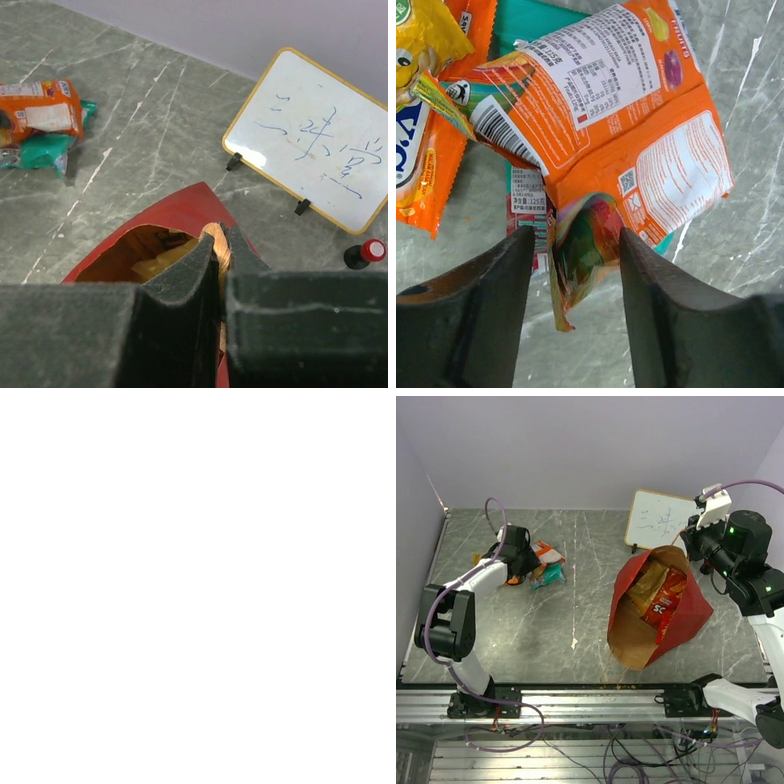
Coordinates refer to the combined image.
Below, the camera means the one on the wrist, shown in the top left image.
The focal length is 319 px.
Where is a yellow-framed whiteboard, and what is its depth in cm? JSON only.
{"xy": [326, 141], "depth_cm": 55.0}
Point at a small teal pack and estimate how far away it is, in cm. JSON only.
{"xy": [30, 152], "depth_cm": 50.7}
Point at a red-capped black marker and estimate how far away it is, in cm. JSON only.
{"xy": [366, 252], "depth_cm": 49.6}
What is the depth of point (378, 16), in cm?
48.8
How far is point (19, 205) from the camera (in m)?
0.516
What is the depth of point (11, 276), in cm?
47.2
